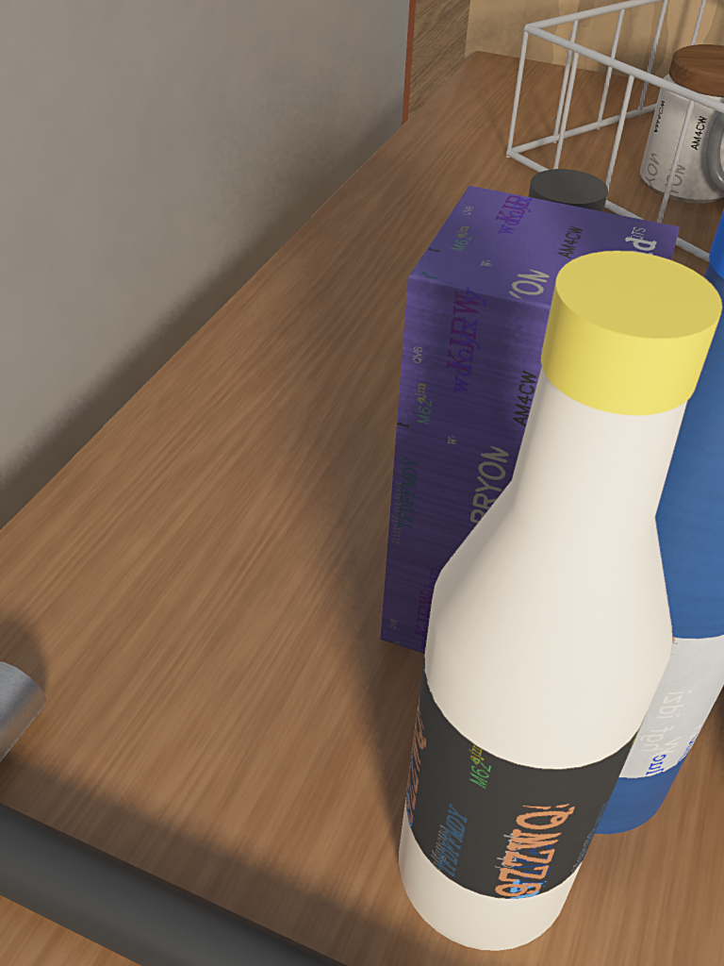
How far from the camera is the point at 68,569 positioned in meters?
0.422

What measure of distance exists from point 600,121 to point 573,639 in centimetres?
70.5

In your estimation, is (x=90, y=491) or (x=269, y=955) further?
(x=90, y=491)

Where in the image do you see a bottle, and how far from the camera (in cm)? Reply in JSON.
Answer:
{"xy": [554, 610], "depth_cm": 20.3}

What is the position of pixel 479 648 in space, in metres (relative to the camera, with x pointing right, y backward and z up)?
(0.027, -0.216, -0.038)

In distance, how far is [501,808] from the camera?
0.245 meters

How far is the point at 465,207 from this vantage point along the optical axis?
0.310 metres

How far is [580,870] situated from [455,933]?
53mm

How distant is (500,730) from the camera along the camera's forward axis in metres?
0.224

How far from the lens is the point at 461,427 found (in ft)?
1.009

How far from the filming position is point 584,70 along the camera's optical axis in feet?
2.981

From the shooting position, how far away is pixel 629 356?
0.164 metres

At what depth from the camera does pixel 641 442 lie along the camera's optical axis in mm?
178

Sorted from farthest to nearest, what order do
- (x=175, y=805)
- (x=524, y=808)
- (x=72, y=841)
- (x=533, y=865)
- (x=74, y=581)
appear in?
(x=74, y=581) → (x=175, y=805) → (x=72, y=841) → (x=533, y=865) → (x=524, y=808)

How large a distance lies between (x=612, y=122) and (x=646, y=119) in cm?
3.9

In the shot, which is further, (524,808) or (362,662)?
(362,662)

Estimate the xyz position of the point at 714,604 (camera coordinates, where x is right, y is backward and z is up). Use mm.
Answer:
(94, -249, -32)

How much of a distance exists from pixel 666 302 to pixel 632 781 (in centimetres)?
19.9
